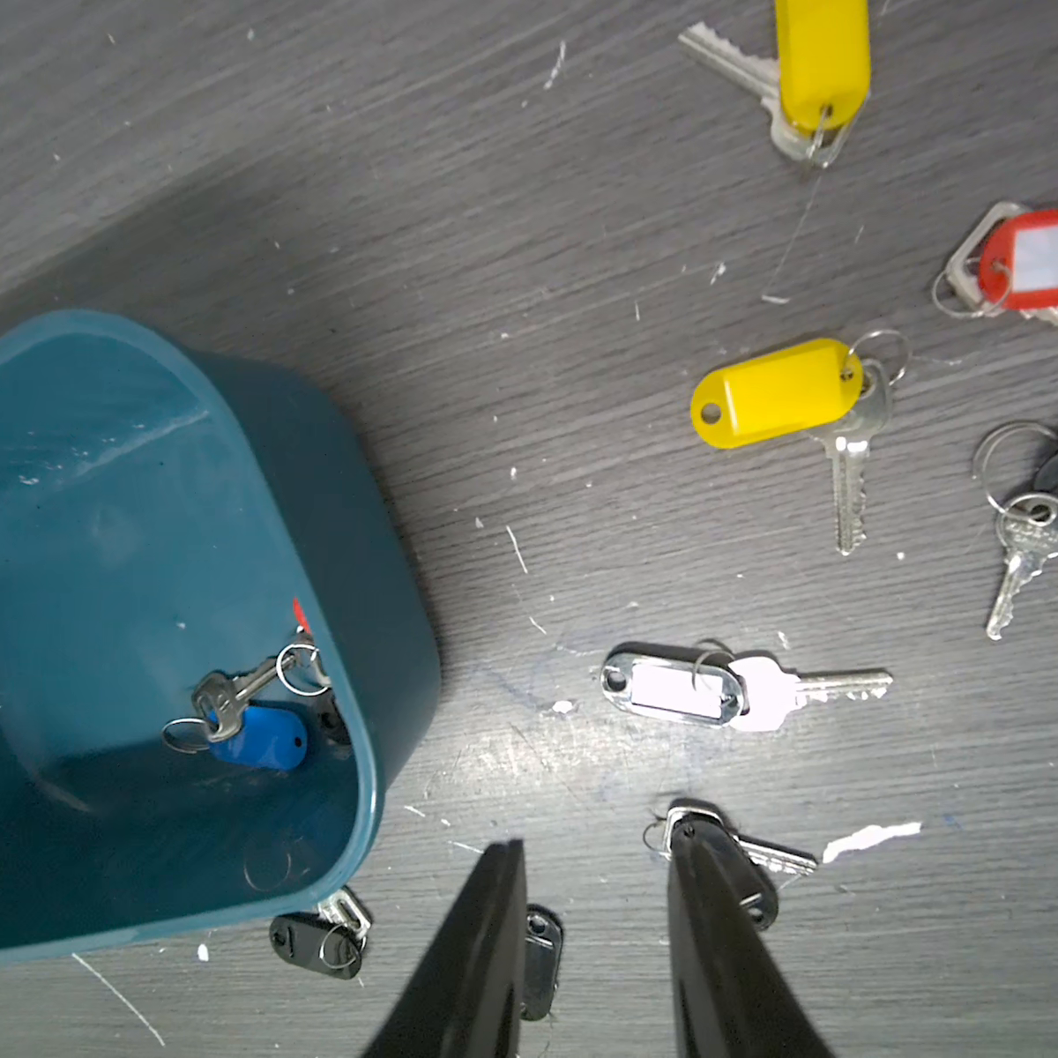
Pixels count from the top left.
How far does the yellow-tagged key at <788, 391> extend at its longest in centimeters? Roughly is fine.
5 centimetres.
